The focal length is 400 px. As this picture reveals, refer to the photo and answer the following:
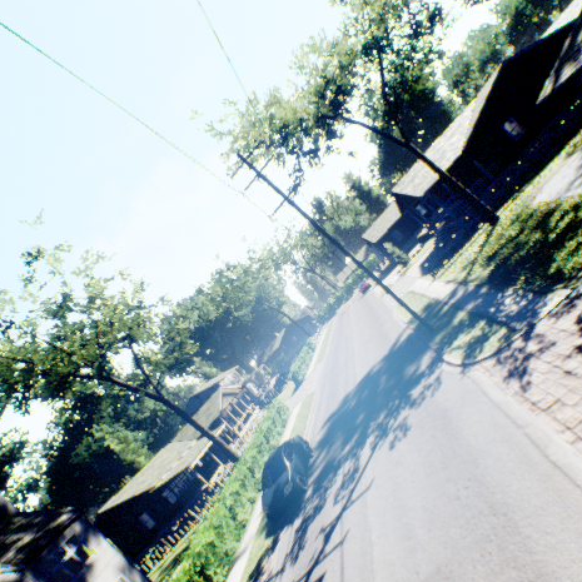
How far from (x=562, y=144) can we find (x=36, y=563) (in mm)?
39410

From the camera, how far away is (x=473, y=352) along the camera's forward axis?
12.7 metres

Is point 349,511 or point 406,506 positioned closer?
point 406,506

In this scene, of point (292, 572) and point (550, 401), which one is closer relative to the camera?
point (550, 401)

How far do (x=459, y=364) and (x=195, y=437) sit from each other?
40.2 metres

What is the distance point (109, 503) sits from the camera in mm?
37821

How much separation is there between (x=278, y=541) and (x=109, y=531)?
32225 millimetres

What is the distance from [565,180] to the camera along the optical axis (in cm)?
1961

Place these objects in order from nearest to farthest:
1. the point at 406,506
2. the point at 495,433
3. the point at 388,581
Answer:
the point at 388,581, the point at 495,433, the point at 406,506

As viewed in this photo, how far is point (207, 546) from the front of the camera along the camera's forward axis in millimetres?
15971

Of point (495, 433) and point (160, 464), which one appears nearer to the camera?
point (495, 433)

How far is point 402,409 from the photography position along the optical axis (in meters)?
14.1

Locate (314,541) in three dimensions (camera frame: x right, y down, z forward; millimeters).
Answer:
(721, 7675, 11713)

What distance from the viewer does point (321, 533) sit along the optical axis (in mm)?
11757

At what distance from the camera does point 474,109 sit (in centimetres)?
3348

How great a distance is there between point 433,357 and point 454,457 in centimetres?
694

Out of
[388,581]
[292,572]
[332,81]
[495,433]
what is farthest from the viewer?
[332,81]

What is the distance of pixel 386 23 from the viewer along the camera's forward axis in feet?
74.2

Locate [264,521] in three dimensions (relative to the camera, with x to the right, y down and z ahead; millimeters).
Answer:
(-1159, 10157, 16920)

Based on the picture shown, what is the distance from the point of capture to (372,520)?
9.99 metres

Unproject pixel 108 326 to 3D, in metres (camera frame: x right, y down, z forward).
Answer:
(-13.23, 2.67, 29.01)

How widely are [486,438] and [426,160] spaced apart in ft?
68.7

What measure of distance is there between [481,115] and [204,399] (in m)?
59.6
